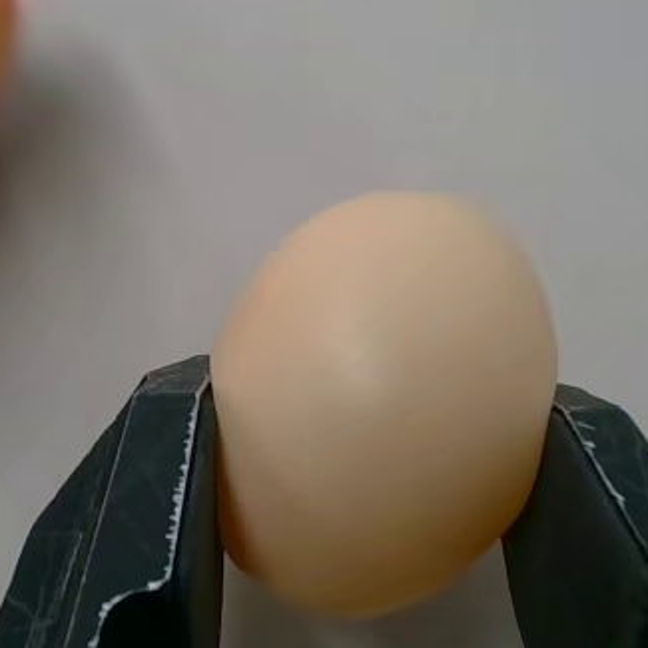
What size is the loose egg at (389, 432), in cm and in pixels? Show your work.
True size ≈ 4.3 cm
Edges: (373, 193), (401, 607)
Size in the image = √((401 - 373)² + (607 - 193)²) = 415 px
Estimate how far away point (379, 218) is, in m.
0.08
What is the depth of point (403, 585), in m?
0.08
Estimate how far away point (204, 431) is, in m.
0.08
